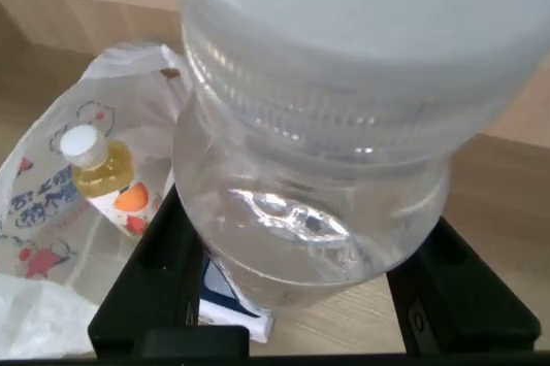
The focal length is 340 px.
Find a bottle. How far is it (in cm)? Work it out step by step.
Pixel: (119, 194)
Opposite edges: (89, 200), (130, 155)
Span in pixels = sqrt((130 - 89)^2 + (200 - 155)^2) = 61 px
Actual span ≈ 6.6 cm
Depth = focal length * actual span / span in pixels = 340 * 6.6 / 61 = 36.8 cm
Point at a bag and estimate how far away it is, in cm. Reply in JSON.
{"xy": [43, 253], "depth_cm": 43.8}
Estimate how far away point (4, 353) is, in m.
0.30
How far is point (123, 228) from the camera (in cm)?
41.6
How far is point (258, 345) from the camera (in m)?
0.37
